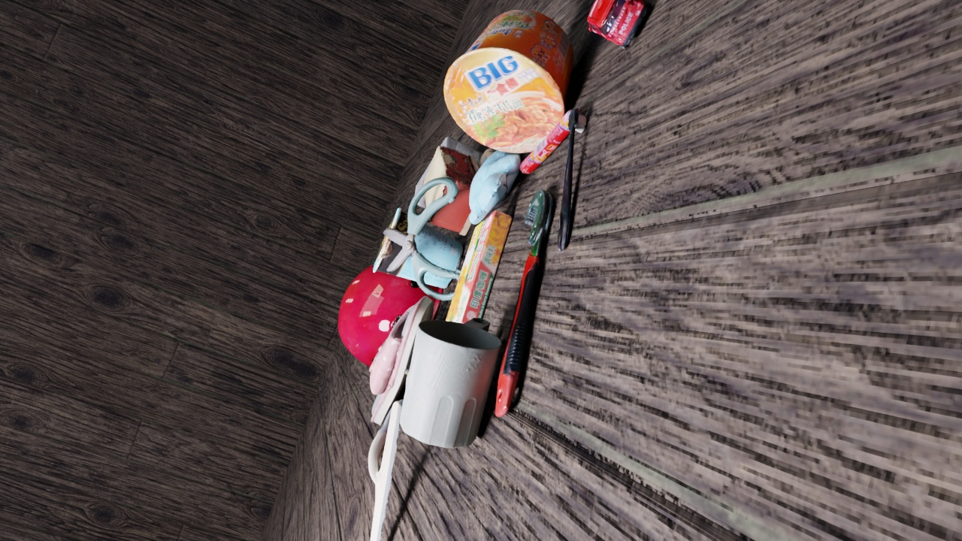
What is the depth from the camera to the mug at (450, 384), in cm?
69.6
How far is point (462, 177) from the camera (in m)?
1.048
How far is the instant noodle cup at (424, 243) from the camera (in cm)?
110.5
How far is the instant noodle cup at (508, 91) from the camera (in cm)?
84.8
